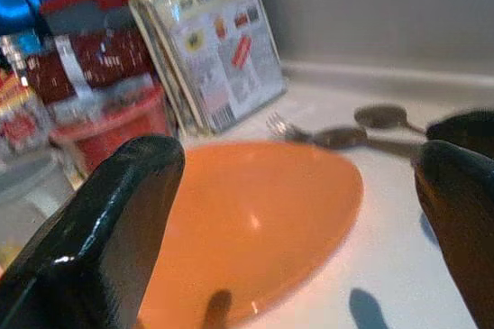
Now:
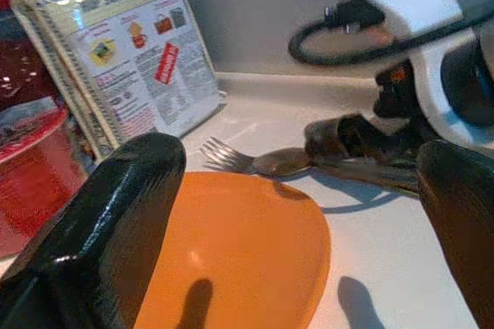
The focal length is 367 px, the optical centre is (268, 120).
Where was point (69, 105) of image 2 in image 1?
[163, 83]
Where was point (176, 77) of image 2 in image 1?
[248, 63]
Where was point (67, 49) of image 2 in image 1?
[166, 38]
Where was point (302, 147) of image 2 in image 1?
[353, 125]
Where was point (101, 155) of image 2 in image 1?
[183, 124]
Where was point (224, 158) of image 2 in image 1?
[285, 131]
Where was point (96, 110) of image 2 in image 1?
[184, 87]
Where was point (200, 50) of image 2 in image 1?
[269, 42]
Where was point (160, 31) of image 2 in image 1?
[237, 25]
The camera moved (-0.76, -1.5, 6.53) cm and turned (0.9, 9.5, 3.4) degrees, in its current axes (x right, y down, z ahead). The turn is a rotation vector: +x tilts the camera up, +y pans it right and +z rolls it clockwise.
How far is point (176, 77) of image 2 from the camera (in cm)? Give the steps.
Same point in image 1: (248, 63)
Lens distortion: small
Without the rotation = (248, 63) rotated by (-0.9, -9.5, -3.4) degrees = (183, 71)
Shift in x = 183 - 176 = 7 px, too small to triangulate
Depth by eye: about 39.0 cm
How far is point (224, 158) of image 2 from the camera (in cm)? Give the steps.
Same point in image 1: (285, 131)
Lens distortion: small
Without the rotation = (285, 131) rotated by (-0.9, -9.5, -3.4) degrees = (225, 138)
Shift in y = 138 - 158 = -20 px
Pixels from centre = 138 - 120 = 18 px
Depth = (focal length * move down - pixels from centre * move ahead) / shift = (367 * (-1.5) - 18 * 6.53) / (-20) = (-550.5 - 117.54) / (-20) = -668.04 / (-20) = 33.4 cm
